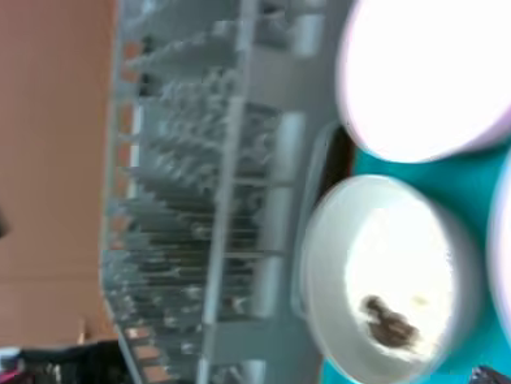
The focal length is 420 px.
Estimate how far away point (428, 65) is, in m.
0.248
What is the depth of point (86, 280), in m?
0.879
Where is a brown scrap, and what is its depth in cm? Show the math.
Position in the image: (392, 324)
Edge pixels: (363, 307), (412, 345)
Size in the image = sqrt((412 - 363)**2 + (345 - 307)**2) = 62 px
Actual size ~ 3.9 cm
Distance = focal length * actual size / size in the image = 420 * 3.9 / 62 = 26.4 cm
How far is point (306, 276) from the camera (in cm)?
29.0
